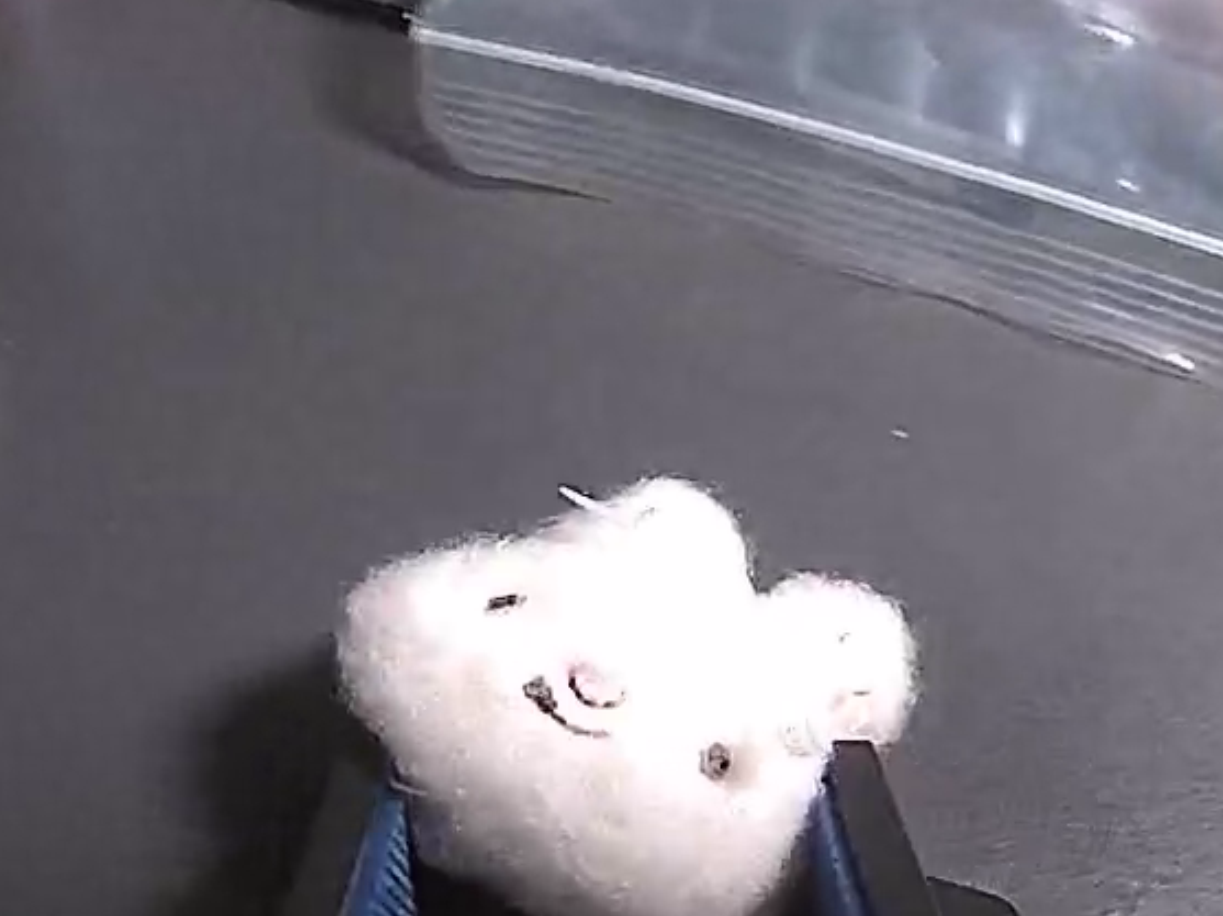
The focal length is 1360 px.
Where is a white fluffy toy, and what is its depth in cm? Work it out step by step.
Location: (611, 723)
Edge pixels: (382, 569), (807, 817)
Span in the image = sqrt((807 - 382)^2 + (817 - 569)^2) = 492 px
Real span ≈ 4.3 cm
Depth = focal length * real span / span in the image = 1360 * 4.3 / 492 = 11.9 cm
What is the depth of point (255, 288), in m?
0.183
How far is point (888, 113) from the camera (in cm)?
17.8
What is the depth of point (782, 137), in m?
0.182
